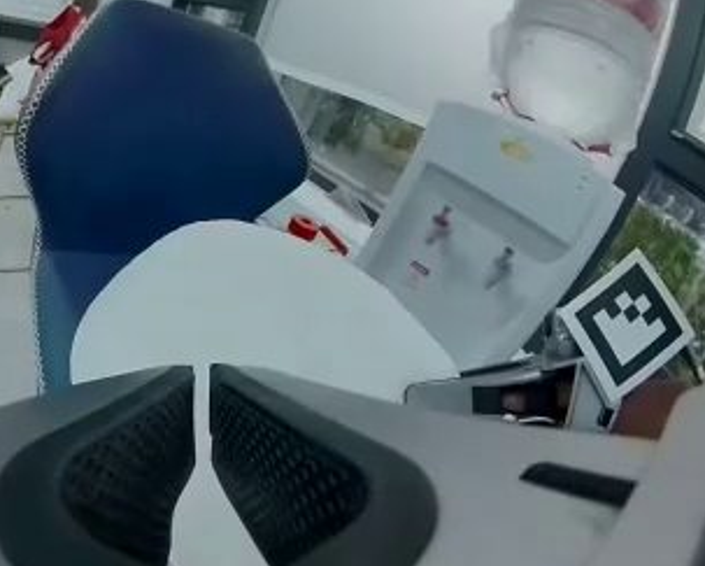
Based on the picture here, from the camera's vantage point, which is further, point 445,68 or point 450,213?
point 445,68

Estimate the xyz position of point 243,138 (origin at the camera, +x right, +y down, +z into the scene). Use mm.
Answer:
(-159, -222, 499)

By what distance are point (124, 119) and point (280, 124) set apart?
26.3 cm

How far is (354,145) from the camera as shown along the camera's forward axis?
5.052 ft

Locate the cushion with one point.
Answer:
(250,303)

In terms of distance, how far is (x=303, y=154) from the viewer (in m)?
0.583

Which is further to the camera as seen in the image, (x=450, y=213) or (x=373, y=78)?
(x=373, y=78)

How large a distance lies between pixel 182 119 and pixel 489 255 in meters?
0.508

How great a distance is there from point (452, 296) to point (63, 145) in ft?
2.045

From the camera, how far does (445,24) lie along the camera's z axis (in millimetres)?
1163

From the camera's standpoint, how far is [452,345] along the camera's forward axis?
63.7 centimetres

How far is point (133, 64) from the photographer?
0.329 metres

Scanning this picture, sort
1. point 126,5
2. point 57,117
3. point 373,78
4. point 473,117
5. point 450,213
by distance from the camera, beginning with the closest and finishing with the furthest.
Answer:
1. point 57,117
2. point 126,5
3. point 473,117
4. point 450,213
5. point 373,78

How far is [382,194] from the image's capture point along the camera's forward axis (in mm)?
1535

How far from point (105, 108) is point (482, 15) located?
1.319 m

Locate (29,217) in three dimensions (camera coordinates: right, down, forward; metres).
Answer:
(-1.138, -0.183, 0.895)

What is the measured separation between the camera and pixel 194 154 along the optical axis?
0.454 metres

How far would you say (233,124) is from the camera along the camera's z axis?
1.567ft
